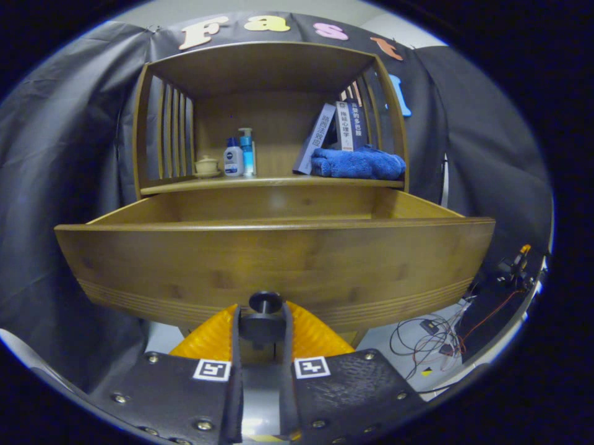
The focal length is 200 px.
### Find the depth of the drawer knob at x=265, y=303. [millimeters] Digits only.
137

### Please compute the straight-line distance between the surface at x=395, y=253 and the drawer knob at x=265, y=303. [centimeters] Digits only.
11.0

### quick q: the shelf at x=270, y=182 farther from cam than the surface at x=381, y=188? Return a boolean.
False

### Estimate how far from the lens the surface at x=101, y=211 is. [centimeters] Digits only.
48.7

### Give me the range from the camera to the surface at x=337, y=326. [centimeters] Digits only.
16.0

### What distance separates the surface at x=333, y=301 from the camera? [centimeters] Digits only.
15.3

